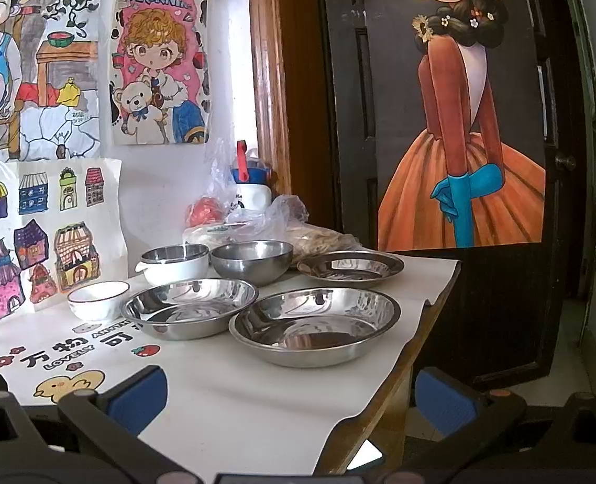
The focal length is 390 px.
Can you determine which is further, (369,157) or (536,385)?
(536,385)

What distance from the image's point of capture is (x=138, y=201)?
26.51 inches

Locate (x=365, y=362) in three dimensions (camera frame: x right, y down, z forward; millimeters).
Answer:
(62, 108, 335)

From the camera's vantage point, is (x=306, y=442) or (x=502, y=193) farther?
(x=502, y=193)

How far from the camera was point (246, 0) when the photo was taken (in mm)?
807

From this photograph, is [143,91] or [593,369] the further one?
[593,369]

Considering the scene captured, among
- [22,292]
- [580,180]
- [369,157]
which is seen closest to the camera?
[22,292]

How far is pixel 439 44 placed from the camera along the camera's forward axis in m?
0.993

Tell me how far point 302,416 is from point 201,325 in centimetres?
16.6

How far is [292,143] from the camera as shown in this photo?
0.862m

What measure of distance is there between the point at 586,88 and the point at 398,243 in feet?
5.569

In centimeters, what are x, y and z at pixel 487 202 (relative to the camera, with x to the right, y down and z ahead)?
(58.3, -13.0, 109.5)

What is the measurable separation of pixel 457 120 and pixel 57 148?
3.340 feet

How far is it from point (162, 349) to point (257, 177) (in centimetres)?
50.7

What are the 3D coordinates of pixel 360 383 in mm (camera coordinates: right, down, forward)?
(52, 116, 301)

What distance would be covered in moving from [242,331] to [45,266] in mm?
367

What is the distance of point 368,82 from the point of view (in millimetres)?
1001

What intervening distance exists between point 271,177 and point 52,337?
1.859ft

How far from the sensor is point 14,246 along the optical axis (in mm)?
458

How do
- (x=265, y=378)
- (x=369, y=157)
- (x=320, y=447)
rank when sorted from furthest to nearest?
(x=369, y=157), (x=265, y=378), (x=320, y=447)

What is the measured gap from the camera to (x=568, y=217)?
1143 millimetres

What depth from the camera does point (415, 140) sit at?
104.2cm

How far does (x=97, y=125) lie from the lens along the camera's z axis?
0.580 meters
